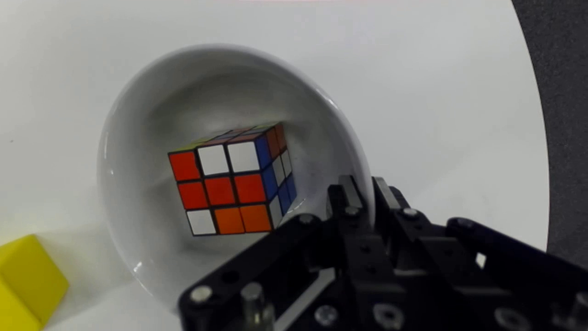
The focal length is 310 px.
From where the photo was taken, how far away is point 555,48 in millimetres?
1266

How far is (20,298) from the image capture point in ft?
0.630

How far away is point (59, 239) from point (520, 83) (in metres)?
0.445

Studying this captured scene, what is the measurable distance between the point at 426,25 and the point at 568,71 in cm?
148.4

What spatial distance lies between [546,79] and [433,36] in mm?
1377

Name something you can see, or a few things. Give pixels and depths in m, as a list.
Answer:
- white bowl (211,92): 0.199 m

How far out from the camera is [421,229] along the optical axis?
11.9cm

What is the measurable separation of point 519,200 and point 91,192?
436 mm

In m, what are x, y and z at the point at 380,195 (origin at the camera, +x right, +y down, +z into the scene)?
(0.043, 0.014, 0.149)

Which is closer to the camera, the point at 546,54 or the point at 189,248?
the point at 189,248

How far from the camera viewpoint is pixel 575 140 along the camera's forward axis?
141.2 centimetres

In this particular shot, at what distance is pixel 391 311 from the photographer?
0.072 m

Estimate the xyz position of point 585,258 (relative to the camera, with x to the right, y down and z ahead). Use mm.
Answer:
(1538, 483, 1634)

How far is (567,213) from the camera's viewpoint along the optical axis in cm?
151.5

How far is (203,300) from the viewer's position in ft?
0.276

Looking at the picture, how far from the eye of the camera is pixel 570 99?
4.429ft

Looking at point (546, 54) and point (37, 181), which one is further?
point (546, 54)

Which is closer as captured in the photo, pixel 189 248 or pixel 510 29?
pixel 189 248
